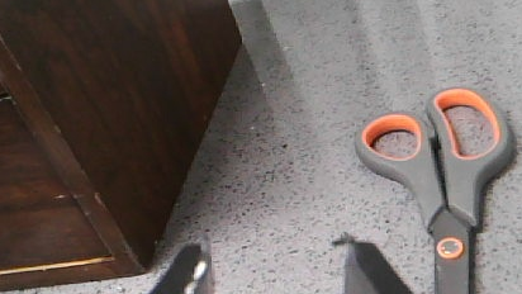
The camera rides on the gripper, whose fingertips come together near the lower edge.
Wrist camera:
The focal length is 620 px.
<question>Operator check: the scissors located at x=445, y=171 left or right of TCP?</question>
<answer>right</answer>
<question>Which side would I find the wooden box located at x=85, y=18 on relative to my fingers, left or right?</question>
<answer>left</answer>
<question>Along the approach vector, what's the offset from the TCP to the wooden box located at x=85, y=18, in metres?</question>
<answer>0.199 metres</answer>
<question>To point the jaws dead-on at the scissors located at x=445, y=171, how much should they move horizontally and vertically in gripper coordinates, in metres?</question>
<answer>0.082 metres to the right and 0.058 metres down</answer>
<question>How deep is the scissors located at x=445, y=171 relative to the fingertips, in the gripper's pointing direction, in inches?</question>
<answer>6.7 inches</answer>
